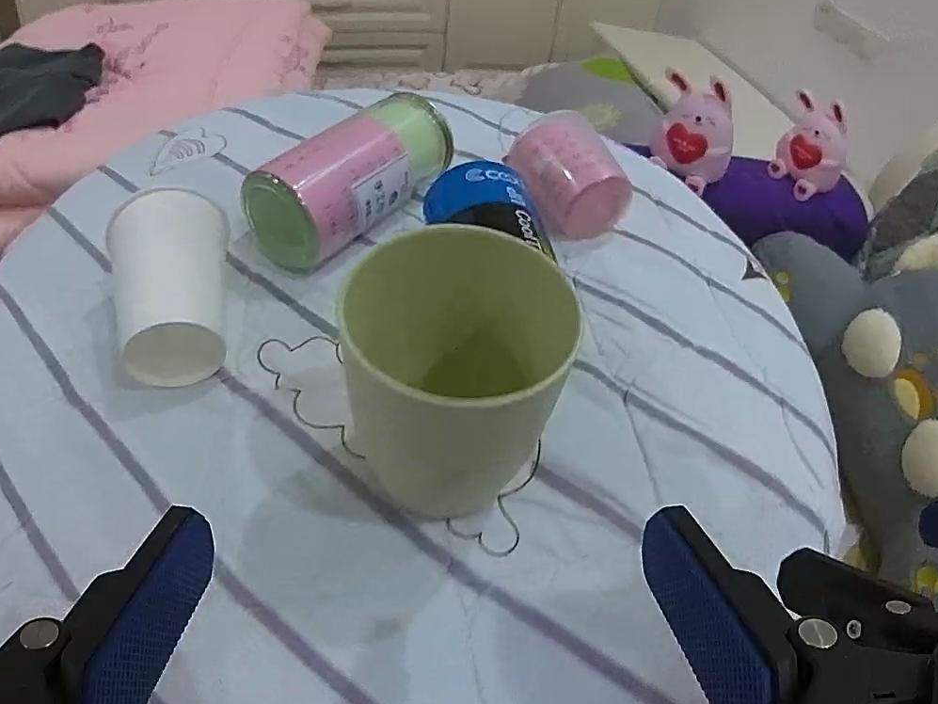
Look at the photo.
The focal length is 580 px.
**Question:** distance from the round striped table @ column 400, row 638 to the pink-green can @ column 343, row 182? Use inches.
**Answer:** Straight line: 9 inches.

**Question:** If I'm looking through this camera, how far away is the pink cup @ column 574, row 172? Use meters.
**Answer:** 0.34 meters from the camera.

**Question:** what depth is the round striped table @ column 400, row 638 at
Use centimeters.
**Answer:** 20 centimeters or so.

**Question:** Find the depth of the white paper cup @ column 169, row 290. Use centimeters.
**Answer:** Around 25 centimeters.

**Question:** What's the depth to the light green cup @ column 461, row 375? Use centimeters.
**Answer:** I'd say 24 centimeters.

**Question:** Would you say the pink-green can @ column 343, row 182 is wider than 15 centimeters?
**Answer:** Nope

